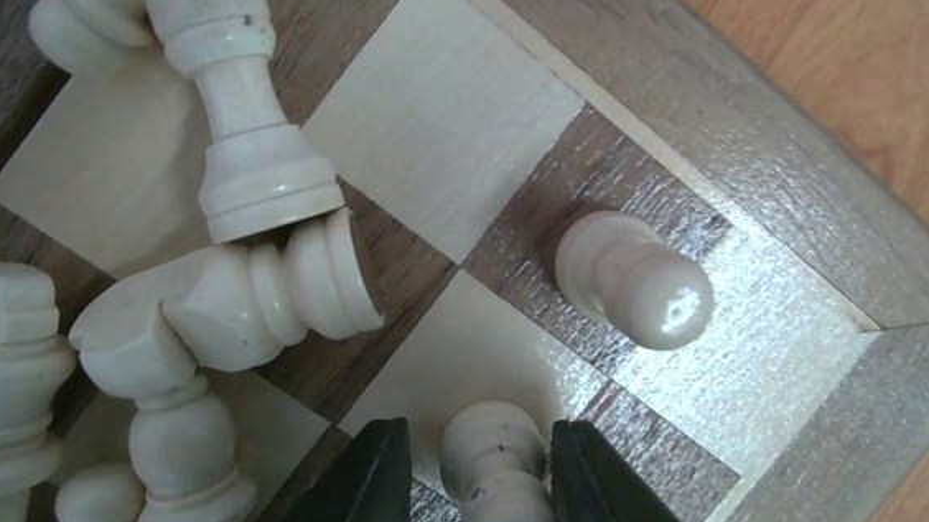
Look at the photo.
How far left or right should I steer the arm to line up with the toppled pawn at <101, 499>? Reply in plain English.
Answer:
Centering the tool tip on the toppled pawn at <101, 499> calls for a sideways translation of 5.0 centimetres left.
